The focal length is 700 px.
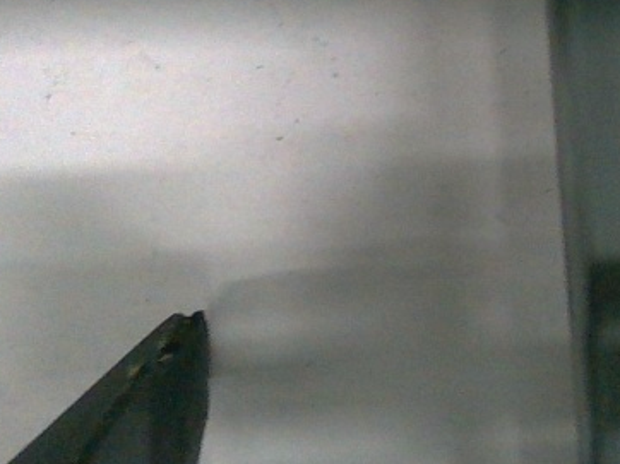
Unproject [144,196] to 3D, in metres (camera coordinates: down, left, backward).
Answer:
(-0.006, 0.024, -0.108)

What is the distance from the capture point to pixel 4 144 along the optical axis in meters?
0.110

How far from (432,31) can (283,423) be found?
6.4 cm

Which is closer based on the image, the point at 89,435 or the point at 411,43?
the point at 89,435

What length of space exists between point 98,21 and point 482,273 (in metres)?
0.070

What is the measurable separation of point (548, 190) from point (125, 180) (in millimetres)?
64

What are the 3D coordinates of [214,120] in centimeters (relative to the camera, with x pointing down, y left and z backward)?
(-1.7, 1.4, -10.7)

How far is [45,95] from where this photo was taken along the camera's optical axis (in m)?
0.109

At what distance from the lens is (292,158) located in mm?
106

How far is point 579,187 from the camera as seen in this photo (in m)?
0.101

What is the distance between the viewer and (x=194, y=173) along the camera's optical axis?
107mm

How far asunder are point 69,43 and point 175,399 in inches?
2.22

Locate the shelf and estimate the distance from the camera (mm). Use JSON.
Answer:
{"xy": [182, 100], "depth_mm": 107}

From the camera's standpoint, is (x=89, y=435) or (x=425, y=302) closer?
(x=89, y=435)

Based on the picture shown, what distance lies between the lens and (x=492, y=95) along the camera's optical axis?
0.339ft

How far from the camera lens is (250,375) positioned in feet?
0.357

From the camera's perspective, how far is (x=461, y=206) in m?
0.104
